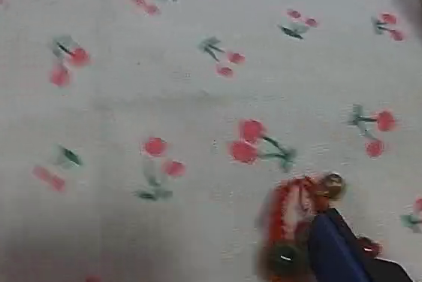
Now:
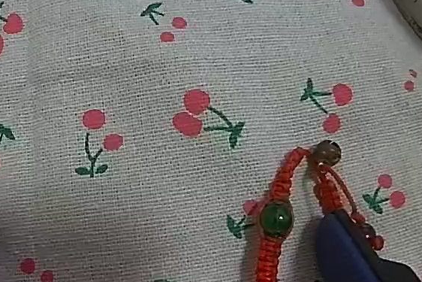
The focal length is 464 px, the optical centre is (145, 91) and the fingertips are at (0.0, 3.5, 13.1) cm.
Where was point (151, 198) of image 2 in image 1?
[210, 221]
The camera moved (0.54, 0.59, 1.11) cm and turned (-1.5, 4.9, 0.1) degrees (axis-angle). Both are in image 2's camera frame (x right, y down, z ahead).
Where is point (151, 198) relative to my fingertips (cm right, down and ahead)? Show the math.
Match in image 1: (210, 221)
Lens distortion: too large to triangulate
Depth by eye ≈ 11.3 cm
Right of the camera = (x − centre x) × depth / focal length = (151 − 145) × 11.3 / 464 = 0.1 cm
Down from the camera = (y − centre y) × depth / focal length = (198 − 91) × 11.3 / 464 = 2.6 cm
From the fingertips = (right, down, depth) − fingertips = (0.1, 2.6, 11.3) − (0.0, 3.5, 13.1) = (0.1, -0.9, -1.8) cm
Between the fingers? maybe
